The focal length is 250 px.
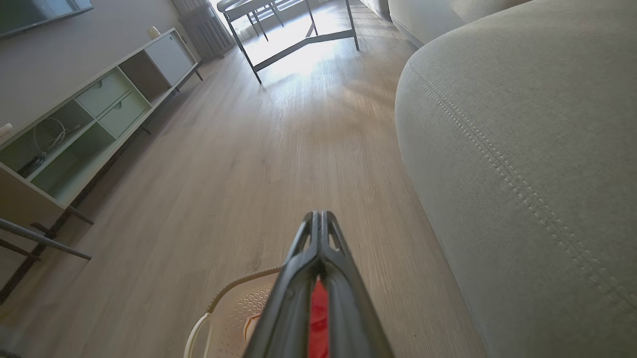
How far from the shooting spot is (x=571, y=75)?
0.216 meters

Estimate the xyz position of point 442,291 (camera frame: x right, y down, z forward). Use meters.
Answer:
(0.229, 0.210, 0.449)

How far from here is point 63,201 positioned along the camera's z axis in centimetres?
113.1

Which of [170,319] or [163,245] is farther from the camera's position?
[163,245]

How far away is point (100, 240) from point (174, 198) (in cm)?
39.0

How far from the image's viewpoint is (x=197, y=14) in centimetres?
277.8

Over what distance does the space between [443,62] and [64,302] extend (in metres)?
1.383

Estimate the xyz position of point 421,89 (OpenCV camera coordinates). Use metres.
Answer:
(0.157, -0.133, 0.371)

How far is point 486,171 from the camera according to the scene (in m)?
0.238

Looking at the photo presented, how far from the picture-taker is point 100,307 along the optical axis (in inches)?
30.59

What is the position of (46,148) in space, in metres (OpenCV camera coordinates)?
(-1.434, -0.151, 1.244)

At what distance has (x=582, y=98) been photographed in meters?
0.197

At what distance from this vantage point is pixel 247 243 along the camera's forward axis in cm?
72.4

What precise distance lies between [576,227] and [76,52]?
103.34 inches

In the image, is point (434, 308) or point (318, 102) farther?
point (318, 102)

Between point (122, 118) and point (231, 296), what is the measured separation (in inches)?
63.33

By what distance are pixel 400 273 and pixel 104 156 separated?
1623mm

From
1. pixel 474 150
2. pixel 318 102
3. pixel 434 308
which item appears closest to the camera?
pixel 474 150

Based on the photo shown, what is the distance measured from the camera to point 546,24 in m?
0.281

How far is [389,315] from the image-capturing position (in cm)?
45.4

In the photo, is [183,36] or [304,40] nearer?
[304,40]

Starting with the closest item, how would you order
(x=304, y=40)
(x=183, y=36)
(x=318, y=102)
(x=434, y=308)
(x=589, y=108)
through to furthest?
(x=589, y=108) < (x=434, y=308) < (x=318, y=102) < (x=304, y=40) < (x=183, y=36)

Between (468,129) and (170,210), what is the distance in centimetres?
109.1
